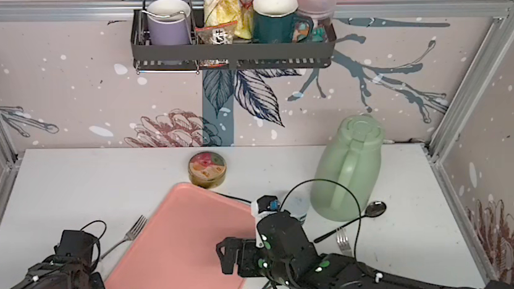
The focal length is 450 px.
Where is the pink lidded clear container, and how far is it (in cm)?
(320, 9), 85.1 cm
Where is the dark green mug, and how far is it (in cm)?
(277, 17), 80.9 cm
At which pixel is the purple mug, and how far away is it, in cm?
(168, 21), 82.1 cm
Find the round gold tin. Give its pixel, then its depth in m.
(207, 169), 1.152 m
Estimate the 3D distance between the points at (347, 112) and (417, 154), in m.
0.232
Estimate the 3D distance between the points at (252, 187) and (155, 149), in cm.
30.5
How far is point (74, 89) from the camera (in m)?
1.137
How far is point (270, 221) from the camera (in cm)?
74.1
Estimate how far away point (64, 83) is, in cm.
112.6
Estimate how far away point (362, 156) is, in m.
0.930
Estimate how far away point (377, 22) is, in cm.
102.5
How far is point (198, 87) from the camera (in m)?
1.152
